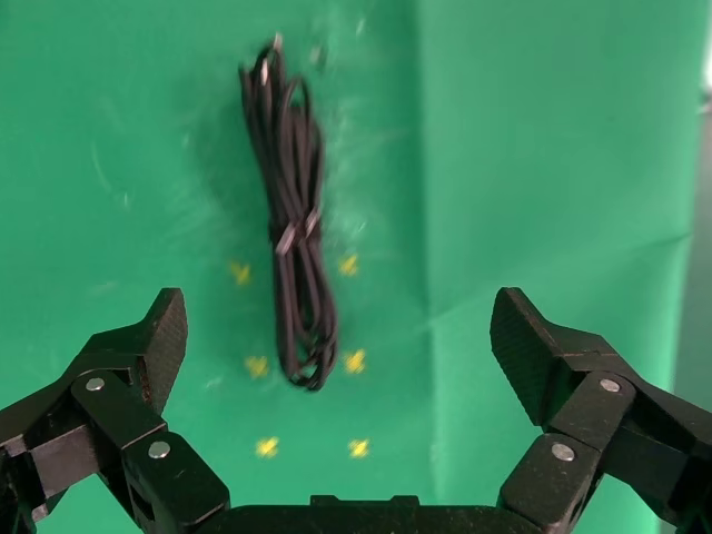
<question>What's the distance from my viewpoint to point 379,31? Use inches. Tell me briefly.</question>
<answer>9.6 inches, roughly.</answer>
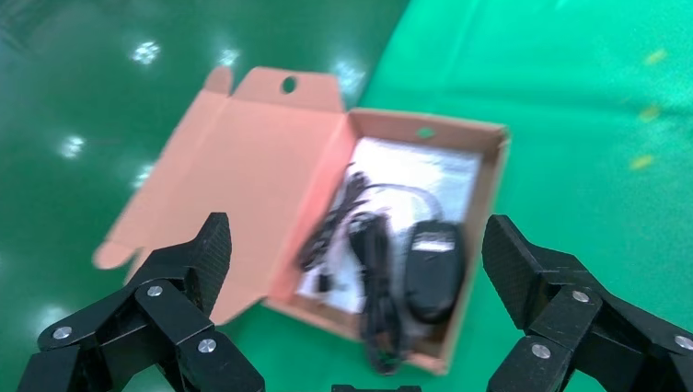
<question>What's the distance from my viewpoint to point 36,248? Use inches. Tell me briefly.</question>
<answer>22.7 inches, roughly.</answer>
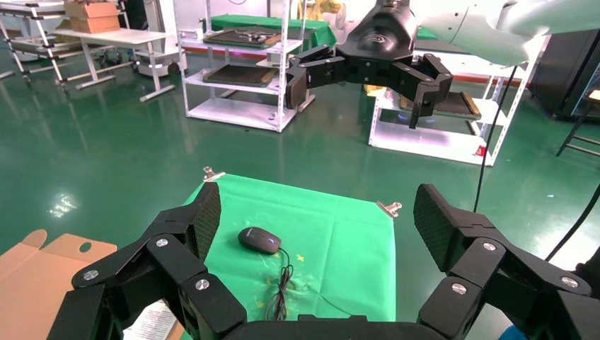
<question>What's the distance from my viewpoint to point 466,293? Use inches. Tell me briefly.</question>
<answer>3.3 inches, roughly.</answer>
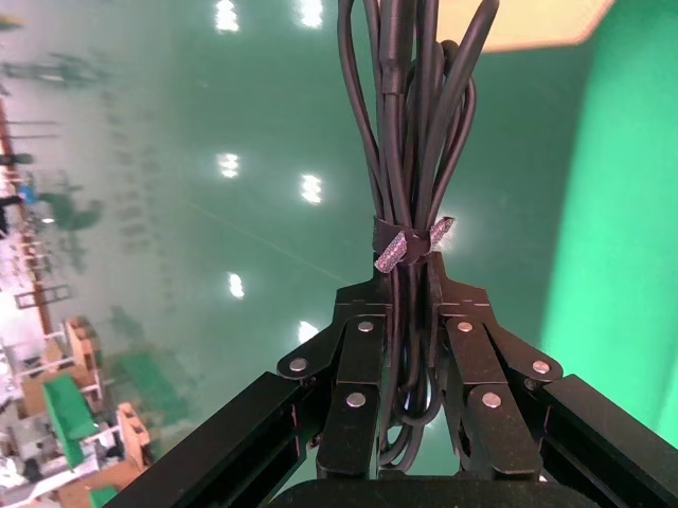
<question>What's the distance from my viewpoint to point 243,473? Use inches. Tell me briefly.</question>
<answer>3.5 inches, roughly.</answer>
